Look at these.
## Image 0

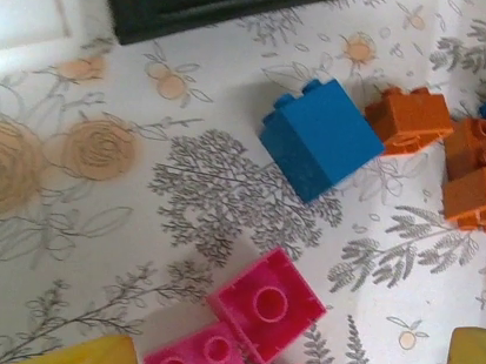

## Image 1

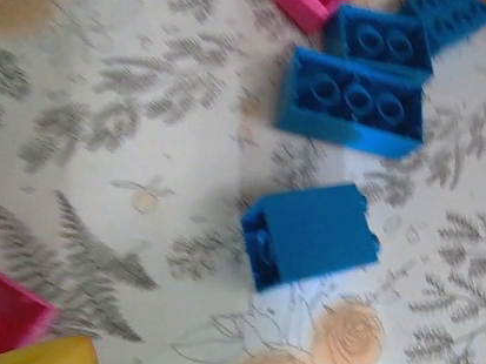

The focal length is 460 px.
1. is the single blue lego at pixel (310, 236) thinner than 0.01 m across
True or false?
false
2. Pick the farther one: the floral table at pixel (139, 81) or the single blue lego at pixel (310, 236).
The floral table is deeper.
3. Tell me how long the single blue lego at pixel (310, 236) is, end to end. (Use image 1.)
Looks like 0.049 m.
